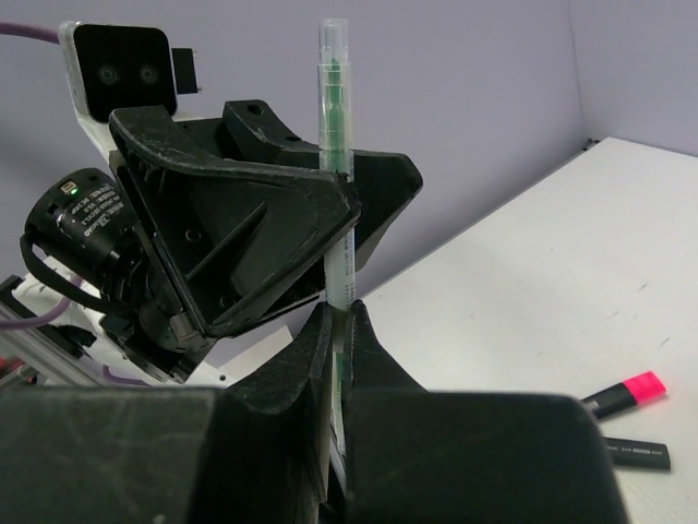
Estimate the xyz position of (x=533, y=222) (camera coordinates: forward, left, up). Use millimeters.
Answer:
(726, -299, 63)

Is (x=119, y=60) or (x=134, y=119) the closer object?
(x=134, y=119)

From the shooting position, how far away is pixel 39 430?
0.03m

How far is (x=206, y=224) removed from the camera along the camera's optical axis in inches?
6.61

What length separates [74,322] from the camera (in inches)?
15.93

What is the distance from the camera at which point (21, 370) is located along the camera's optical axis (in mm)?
1068

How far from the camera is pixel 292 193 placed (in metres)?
0.13

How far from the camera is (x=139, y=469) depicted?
0.099 ft

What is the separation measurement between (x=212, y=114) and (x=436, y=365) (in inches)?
18.33

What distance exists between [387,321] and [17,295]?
479 mm

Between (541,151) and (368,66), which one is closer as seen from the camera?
(368,66)

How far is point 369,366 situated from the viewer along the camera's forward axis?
0.293 feet

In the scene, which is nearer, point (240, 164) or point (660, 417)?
point (240, 164)

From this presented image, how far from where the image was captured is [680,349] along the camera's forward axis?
1.542 feet

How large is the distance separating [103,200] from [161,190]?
97 millimetres

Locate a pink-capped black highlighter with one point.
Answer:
[627,392]

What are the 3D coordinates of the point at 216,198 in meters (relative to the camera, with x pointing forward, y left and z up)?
(0.158, 0.052, 0.022)

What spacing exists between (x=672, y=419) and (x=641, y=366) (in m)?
0.07
